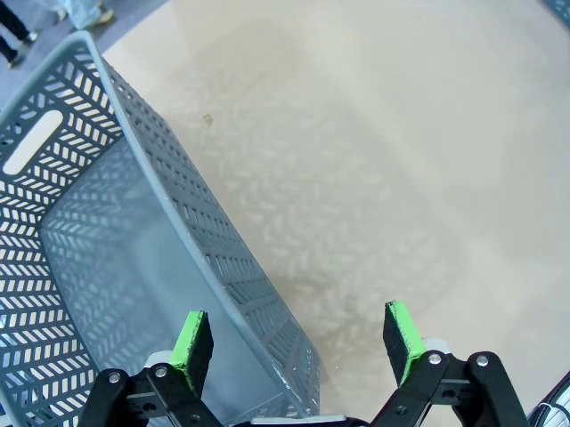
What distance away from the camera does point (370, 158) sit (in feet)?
0.823

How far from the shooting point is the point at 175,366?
0.095 metres

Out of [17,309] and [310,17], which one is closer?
[17,309]

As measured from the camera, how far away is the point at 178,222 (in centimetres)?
13.4

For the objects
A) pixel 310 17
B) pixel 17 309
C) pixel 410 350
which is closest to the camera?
pixel 410 350

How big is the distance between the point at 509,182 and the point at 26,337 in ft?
1.450

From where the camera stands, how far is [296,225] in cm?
25.3

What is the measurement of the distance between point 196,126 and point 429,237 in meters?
0.222

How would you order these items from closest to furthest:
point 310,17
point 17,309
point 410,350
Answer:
point 410,350, point 17,309, point 310,17

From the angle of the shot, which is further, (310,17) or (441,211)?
(310,17)

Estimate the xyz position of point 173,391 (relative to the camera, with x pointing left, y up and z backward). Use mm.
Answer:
(34, -53, -83)

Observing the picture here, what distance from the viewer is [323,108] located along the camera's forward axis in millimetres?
263

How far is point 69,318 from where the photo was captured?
268mm

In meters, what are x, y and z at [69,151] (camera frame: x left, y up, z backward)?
(0.205, 0.060, -0.254)

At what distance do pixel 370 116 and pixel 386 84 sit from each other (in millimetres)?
36

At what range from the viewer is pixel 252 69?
0.279 meters

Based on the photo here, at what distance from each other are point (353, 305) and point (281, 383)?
0.431 ft

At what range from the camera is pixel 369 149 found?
25.2 cm

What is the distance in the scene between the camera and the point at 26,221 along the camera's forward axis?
274mm

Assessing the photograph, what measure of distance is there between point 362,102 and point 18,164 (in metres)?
0.425

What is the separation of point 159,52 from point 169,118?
89 millimetres

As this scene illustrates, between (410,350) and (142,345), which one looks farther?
(142,345)

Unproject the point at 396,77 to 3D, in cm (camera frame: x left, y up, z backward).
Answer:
(-9.9, 12.1, -25.6)
